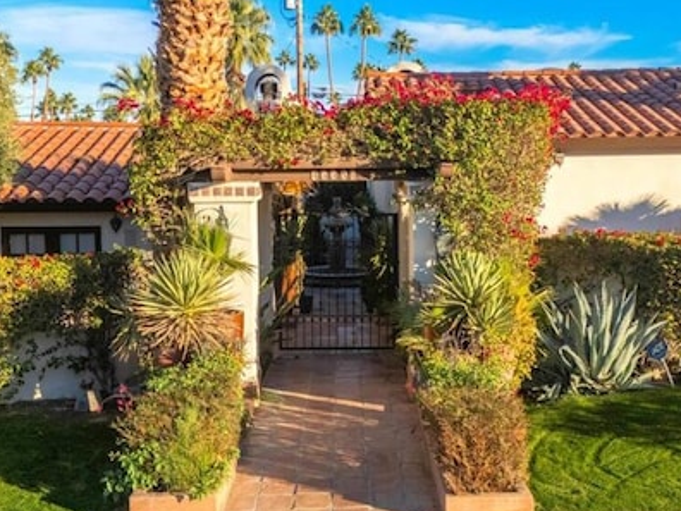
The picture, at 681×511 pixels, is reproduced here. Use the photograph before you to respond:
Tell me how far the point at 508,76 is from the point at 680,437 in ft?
37.5

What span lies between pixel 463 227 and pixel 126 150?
914 centimetres

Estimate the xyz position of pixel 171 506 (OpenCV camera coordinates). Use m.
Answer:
(-1.32, 1.96, 5.99)

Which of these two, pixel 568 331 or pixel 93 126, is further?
pixel 93 126

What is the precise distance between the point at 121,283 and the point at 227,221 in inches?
78.4

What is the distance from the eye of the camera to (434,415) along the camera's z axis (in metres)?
6.36

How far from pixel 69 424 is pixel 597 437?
5.93 m

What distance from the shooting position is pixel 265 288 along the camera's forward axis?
11.7 meters

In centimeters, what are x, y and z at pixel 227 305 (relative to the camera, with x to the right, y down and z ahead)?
(-136, 60, 914)

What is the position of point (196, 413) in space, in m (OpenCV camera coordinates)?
(-1.20, 1.32, 6.36)

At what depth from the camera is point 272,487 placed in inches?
272

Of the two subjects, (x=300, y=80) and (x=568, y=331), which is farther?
(x=300, y=80)

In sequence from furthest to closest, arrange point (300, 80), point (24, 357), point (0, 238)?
1. point (300, 80)
2. point (0, 238)
3. point (24, 357)

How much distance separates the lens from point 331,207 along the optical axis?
25823 millimetres

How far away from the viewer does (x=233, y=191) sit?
362 inches

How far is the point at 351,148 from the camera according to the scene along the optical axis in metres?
9.28

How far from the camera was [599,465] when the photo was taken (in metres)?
6.89

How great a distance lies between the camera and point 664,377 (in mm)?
9367

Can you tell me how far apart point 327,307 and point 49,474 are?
10.4m

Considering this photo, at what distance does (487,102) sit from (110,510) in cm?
601

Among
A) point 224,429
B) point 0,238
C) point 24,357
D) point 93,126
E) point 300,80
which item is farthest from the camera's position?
point 300,80

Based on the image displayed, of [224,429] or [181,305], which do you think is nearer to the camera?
[224,429]

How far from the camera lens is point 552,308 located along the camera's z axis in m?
9.39
